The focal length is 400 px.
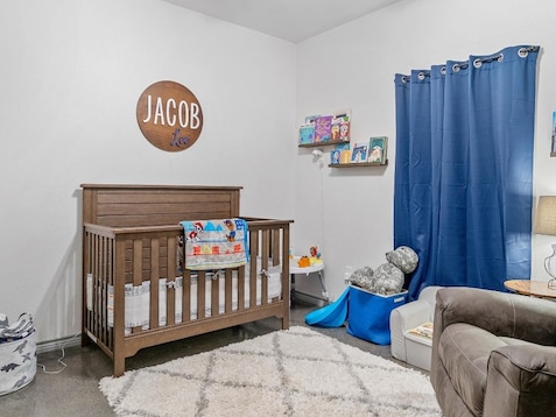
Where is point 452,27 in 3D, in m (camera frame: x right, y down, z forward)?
(1.26, -1.31, 2.84)

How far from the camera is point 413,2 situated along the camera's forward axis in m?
3.07

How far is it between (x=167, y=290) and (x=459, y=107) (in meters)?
2.33

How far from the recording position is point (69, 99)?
2.78m

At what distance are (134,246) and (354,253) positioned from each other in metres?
1.96

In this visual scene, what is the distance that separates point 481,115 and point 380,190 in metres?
0.99

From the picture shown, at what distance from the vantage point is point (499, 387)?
125cm

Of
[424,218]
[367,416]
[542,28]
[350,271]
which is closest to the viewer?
[367,416]

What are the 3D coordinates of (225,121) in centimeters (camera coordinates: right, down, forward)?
(-48, -80, 363)

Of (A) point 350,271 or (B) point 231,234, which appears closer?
(B) point 231,234

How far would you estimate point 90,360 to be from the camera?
8.64 feet

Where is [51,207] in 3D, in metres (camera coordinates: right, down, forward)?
(-1.56, -0.01, 2.74)

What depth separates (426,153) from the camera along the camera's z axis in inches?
118

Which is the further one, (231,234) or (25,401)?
(231,234)

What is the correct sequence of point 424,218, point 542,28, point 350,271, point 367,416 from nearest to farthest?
point 367,416 < point 542,28 < point 424,218 < point 350,271

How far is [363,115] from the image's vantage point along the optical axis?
3497mm

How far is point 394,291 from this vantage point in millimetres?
2960

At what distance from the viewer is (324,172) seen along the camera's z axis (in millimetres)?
3865

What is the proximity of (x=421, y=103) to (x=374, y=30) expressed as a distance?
844 mm

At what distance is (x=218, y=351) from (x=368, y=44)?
9.02 feet

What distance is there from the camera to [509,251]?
2.52m

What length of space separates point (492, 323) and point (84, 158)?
8.95 feet

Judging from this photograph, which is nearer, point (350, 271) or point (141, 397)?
point (141, 397)
